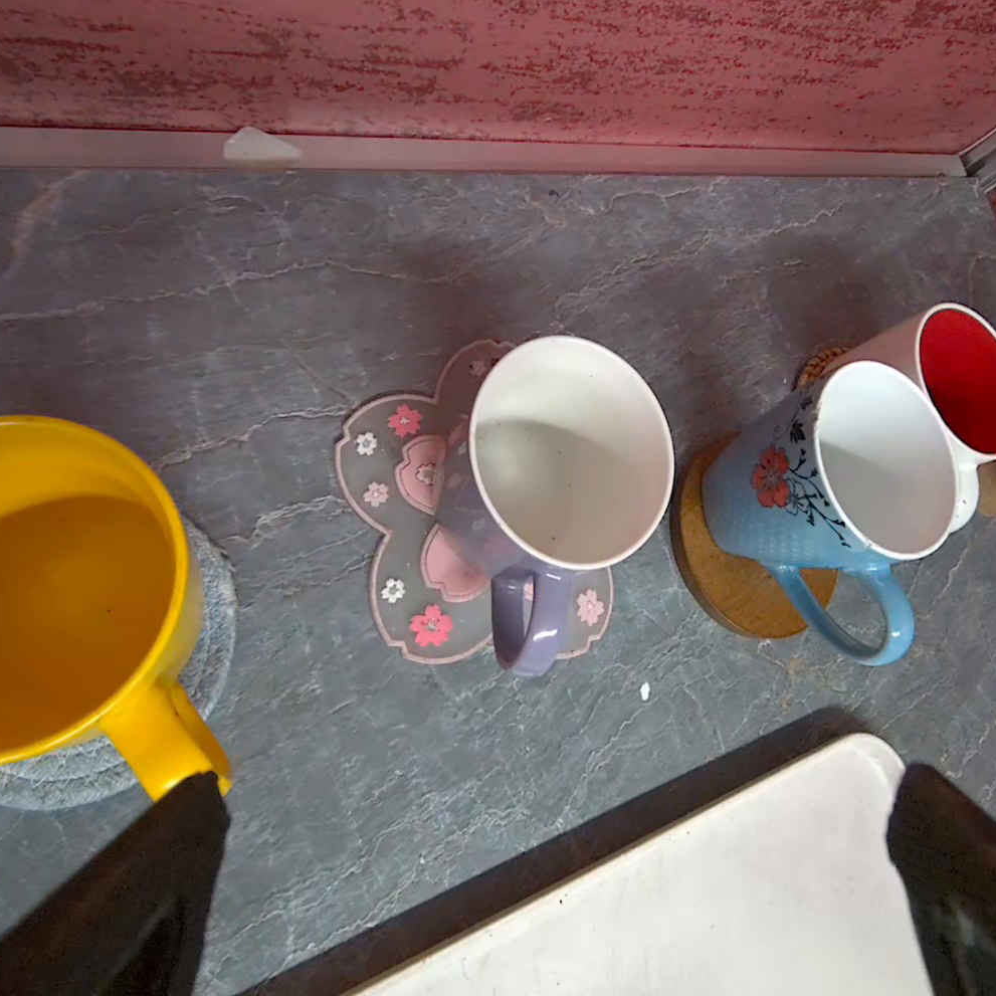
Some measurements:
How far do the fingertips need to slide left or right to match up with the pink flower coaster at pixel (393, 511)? left 3 inches
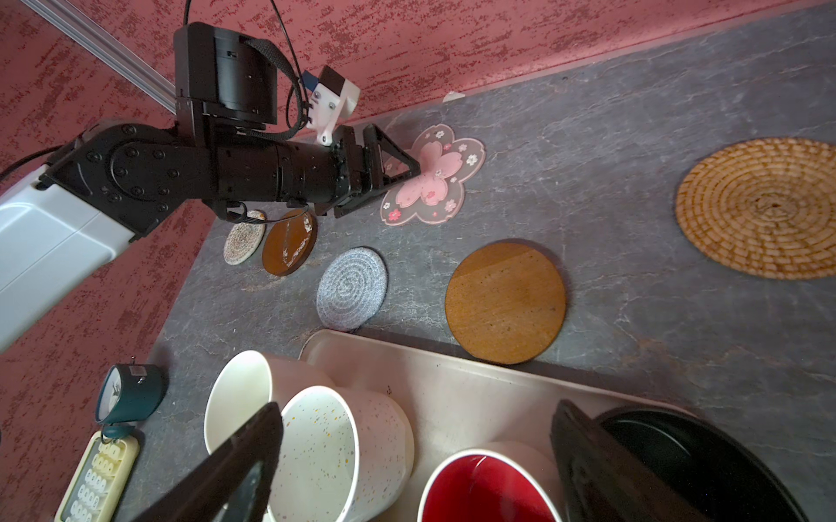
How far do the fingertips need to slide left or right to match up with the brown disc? right 3 inches
